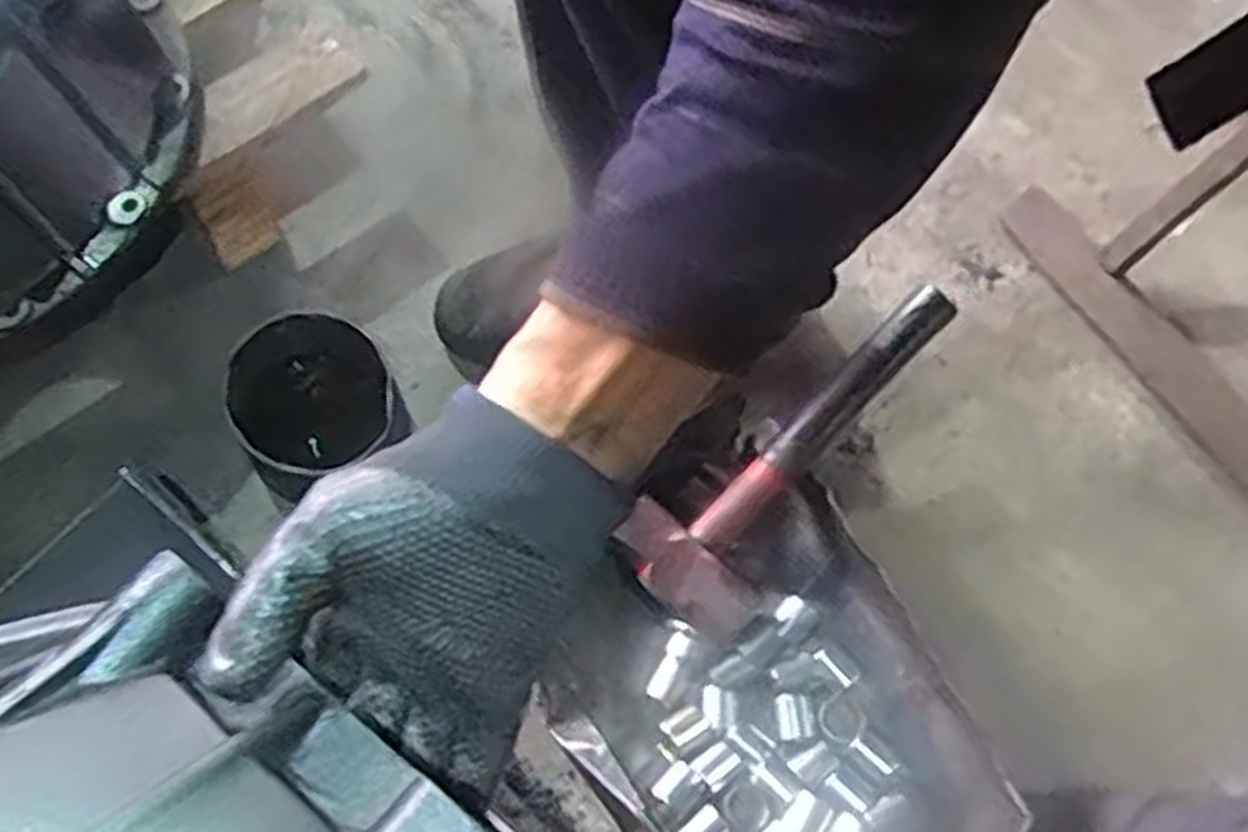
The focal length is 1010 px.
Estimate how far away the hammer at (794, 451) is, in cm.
63.7
